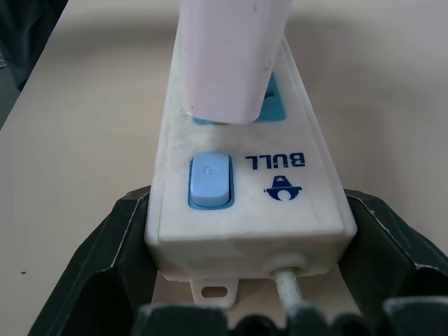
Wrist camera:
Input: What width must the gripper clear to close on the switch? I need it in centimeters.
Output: 1.1
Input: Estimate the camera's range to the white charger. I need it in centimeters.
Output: 7.0
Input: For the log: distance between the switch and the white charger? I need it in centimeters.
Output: 3.4
